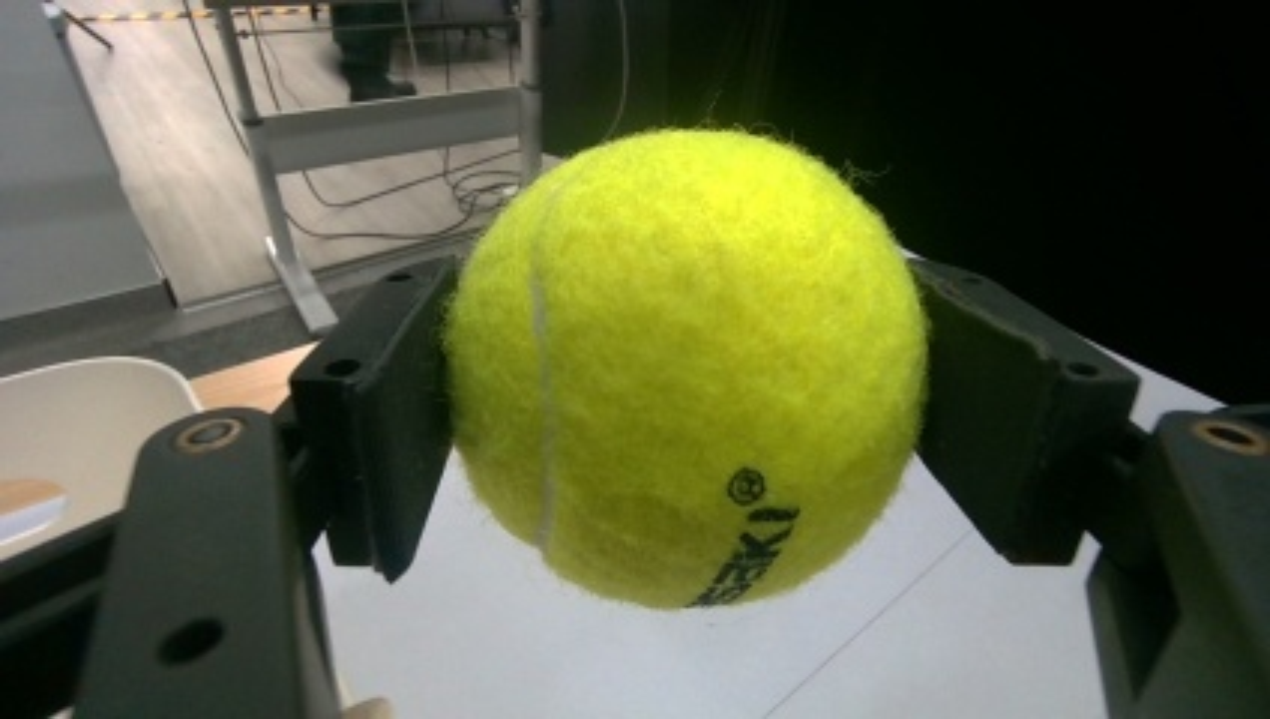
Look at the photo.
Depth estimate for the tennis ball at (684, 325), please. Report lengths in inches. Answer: 3.0
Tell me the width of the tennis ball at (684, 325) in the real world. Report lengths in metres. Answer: 0.067
